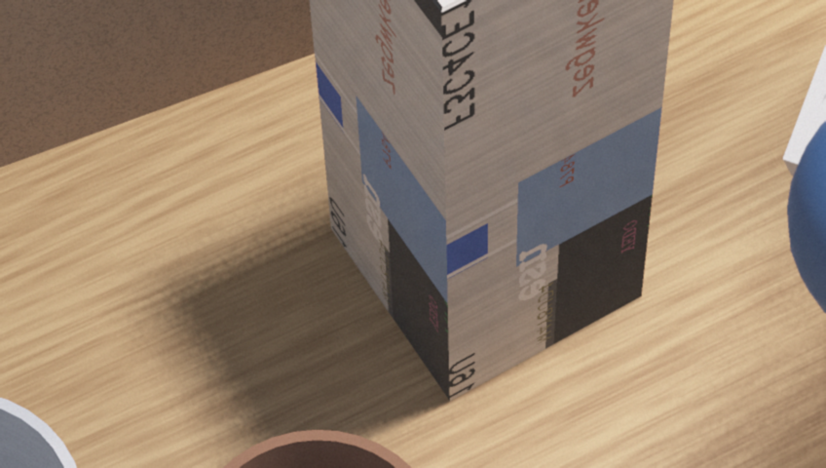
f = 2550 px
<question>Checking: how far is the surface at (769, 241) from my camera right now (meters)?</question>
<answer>0.800</answer>
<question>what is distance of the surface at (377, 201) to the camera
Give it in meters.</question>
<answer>0.738</answer>
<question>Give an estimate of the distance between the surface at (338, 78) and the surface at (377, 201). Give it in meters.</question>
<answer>0.043</answer>
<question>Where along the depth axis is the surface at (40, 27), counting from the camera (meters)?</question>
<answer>0.771</answer>
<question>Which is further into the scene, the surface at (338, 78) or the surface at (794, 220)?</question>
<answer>surface at (338, 78)</answer>
